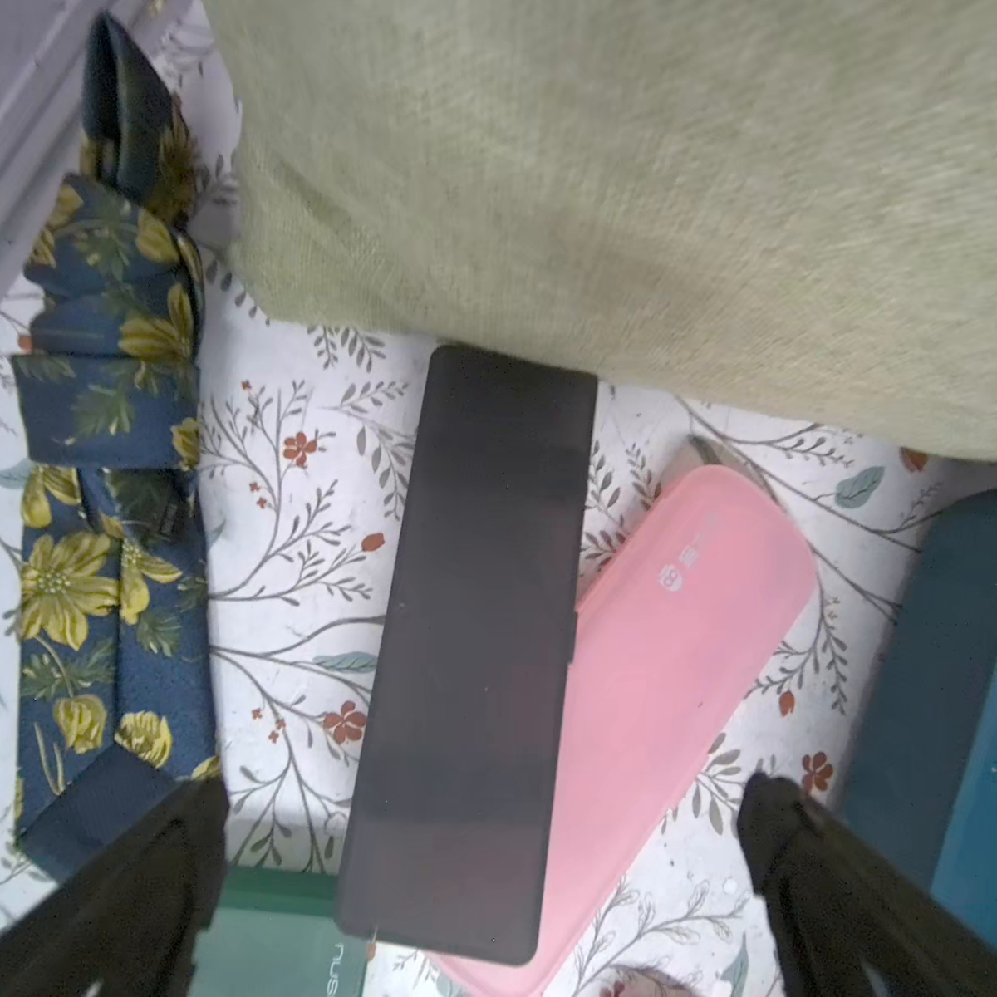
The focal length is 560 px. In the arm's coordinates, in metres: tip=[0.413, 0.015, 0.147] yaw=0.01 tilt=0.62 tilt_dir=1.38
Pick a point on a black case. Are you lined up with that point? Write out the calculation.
Black case: pixel (475, 646)
Going straight down, the gripper lands at: (461, 691)
Gap right in the image ≈ 0.005 m
Gap up in the image ≈ 0.014 m
Image right, in the arm's axes = (cos(yaw), sin(yaw)) = (cos(0.01), sin(0.01)) = (1.000, 0.010)
Image up, in the arm's axes = (-sin(yaw), cos(yaw)) = (-0.010, 1.000)
Move = gap right × image right + gap up × image up = 0.005 × (1.000, 0.010) + 0.014 × (-0.010, 1.000) = (0.005, 0.014) m
Target = tip + move = (0.413, 0.015) + (0.005, 0.014) = (0.418, 0.029) m
Length of the move = √(0.005² + 0.014²) = 0.015 m
Lined up (within 0.02 m)? 0.015 < 0.02, so yes
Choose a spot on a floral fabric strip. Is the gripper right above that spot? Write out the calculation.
Floral fabric strip: pixel (112, 518)
Going straight down, the gripper lands at: (461, 691)
Gap right in the image ≈ -0.120 m
Gap up in the image ≈ 0.056 m
Image right, in the arm's axes = (cos(yaw), sin(yaw)) = (cos(0.01), sin(0.01)) = (1.000, 0.010)
Image up, in the arm's axes = (-sin(yaw), cos(yaw)) = (-0.010, 1.000)
Move = gap right × image right + gap up × image up = -0.120 × (1.000, 0.010) + 0.056 × (-0.010, 1.000) = (-0.121, 0.055) m
Target = tip + move = (0.413, 0.015) + (-0.121, 0.055) = (0.292, 0.070) m
Length of the move = √((-0.121)² + 0.055²) = 0.133 m
Lined up (within 0.02 m)? 0.133 ≥ 0.02, so no
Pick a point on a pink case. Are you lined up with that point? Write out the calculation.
Pink case: pixel (675, 657)
Going straight down, the gripper lands at: (461, 691)
Gap right in the image ≈ 0.089 m
Gap up in the image ≈ 0.005 m
Image right, in the arm's axes = (cos(yaw), sin(yaw)) = (cos(0.01), sin(0.01)) = (1.000, 0.010)
Image up, in the arm's axes = (-sin(yaw), cos(yaw)) = (-0.010, 1.000)
Move = gap right × image right + gap up × image up = 0.089 × (1.000, 0.010) + 0.005 × (-0.010, 1.000) = (0.089, 0.006) m
Target = tip + move = (0.413, 0.015) + (0.089, 0.006) = (0.502, 0.021) m
Length of the move = √(0.089² + 0.006²) = 0.089 m
Lined up (within 0.02 m)? 0.089 ≥ 0.02, so no
